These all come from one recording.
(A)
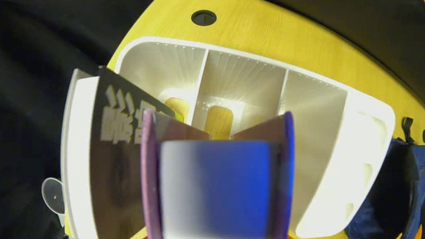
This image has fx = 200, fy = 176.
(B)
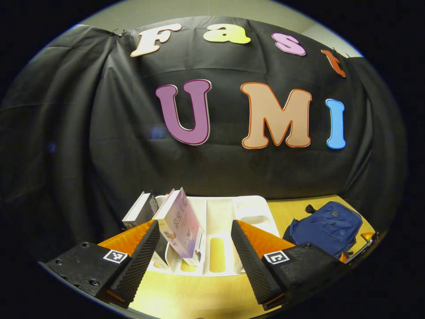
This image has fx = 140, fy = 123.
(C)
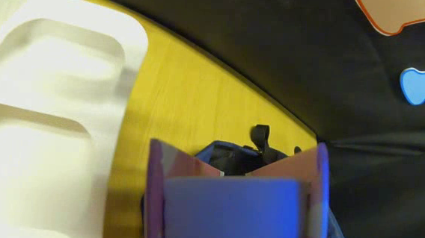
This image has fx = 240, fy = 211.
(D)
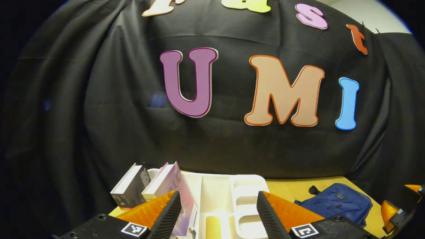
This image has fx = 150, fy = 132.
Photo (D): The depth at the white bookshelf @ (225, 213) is 15.5 inches.
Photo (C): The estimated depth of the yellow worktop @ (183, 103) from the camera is 16.1 inches.
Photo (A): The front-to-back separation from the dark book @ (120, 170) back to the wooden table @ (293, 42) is 9.9 inches.
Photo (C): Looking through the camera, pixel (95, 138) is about 5.0 inches away.
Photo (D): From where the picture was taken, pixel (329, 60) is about 16.7 inches away.
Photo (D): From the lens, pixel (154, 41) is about 19.3 inches away.
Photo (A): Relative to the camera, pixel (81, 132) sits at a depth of 4.1 inches.
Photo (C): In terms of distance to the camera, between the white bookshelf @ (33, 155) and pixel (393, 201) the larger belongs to pixel (393, 201).
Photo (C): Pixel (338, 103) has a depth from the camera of 18.5 inches.
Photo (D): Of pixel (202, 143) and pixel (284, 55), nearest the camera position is pixel (284, 55).
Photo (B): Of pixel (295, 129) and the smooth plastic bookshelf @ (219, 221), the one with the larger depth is pixel (295, 129).
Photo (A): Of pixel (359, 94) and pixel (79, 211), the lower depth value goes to pixel (79, 211).
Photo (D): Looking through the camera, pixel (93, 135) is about 19.8 inches away.
